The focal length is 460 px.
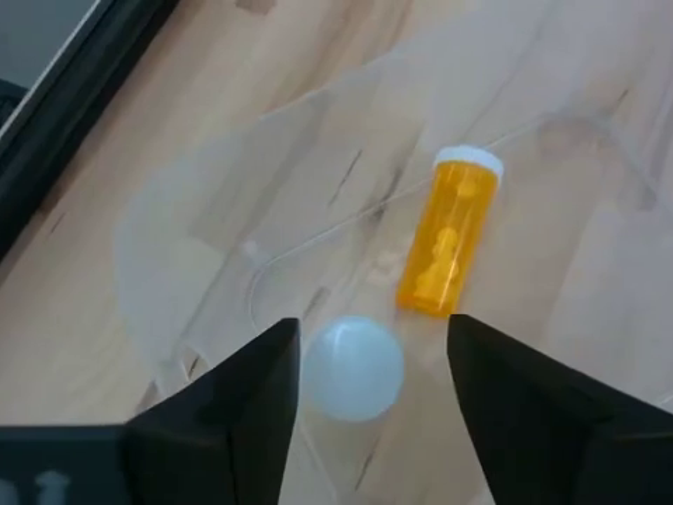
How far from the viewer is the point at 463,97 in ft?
0.685

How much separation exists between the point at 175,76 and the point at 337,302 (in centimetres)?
14.1

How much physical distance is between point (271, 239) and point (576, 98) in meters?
0.150

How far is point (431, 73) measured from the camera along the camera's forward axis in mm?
214

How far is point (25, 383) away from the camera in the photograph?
0.621ft

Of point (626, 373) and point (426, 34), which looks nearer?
point (626, 373)

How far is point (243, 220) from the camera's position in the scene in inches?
7.94

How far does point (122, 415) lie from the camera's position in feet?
0.597

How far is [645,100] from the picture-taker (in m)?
0.200

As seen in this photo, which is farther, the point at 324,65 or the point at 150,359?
the point at 324,65

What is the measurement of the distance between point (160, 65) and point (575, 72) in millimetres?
200

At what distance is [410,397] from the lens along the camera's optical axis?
0.574 feet

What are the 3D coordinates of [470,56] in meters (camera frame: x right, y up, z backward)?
(0.063, 0.092, -0.214)

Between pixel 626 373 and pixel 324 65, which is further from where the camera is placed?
pixel 324 65

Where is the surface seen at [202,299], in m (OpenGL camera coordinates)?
(-0.057, -0.020, -0.193)

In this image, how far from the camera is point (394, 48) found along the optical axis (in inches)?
8.64

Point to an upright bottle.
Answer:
(354, 368)
